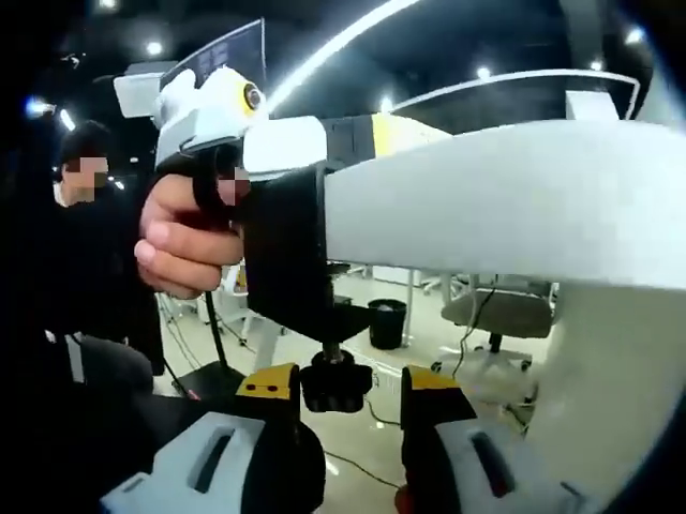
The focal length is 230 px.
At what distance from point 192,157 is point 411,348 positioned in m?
1.454

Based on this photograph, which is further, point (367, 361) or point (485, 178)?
point (367, 361)

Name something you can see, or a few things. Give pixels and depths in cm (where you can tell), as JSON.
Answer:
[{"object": "person", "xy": [75, 268]}, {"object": "white desk", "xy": [515, 203], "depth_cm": 2.7}, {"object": "black clamp fixture", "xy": [284, 252], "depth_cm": 7.2}, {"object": "chair", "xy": [482, 311]}, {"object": "black waste bin", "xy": [386, 321], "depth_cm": 134.1}]

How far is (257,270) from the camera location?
0.277 ft

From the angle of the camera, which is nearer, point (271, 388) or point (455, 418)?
point (455, 418)

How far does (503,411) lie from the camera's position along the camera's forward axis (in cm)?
62.0

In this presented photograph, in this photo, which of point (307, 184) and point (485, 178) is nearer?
point (485, 178)

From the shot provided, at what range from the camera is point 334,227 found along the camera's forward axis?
6.0 centimetres

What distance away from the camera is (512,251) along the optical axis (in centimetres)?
2.9

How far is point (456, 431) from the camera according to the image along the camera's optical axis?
4.8 cm

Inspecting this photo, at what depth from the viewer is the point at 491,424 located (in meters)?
0.046

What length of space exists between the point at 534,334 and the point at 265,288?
0.911 meters

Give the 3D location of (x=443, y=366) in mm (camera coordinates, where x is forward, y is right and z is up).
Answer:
(1044, 483, -583)

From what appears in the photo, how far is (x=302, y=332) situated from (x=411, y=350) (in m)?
1.403

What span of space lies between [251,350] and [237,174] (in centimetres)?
147.0

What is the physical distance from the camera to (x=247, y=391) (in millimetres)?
71

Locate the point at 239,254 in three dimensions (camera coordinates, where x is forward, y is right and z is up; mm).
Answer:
(120, -66, 2)

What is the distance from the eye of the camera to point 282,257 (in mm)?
73
